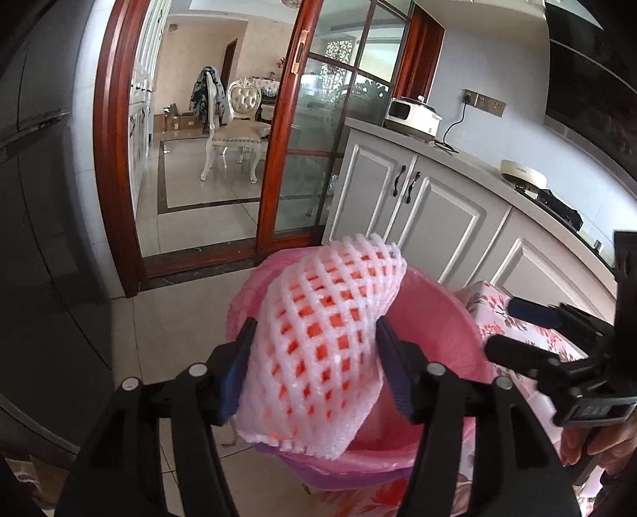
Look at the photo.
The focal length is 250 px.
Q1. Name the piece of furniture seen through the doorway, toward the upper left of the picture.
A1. It is an ornate, light-coloured chair with a garment draped over its back.

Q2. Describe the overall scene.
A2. A gripper holds a reddish item wrapped in white foam netting over a pink-lined bin in a kitchen. White cabinets with a countertop run along the right, and a wood-framed glass door opens onto another room with a tiled floor and an ornate chair.

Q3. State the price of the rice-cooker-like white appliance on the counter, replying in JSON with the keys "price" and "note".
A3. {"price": null, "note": "The price can't be told from the photo."}

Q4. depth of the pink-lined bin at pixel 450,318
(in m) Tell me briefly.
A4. Estimated at 0.246 m.

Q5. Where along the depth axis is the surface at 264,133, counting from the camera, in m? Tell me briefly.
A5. Estimated at 2.288 m.

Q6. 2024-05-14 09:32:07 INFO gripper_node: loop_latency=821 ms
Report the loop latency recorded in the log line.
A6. The recorded loop latency is 821 ms.

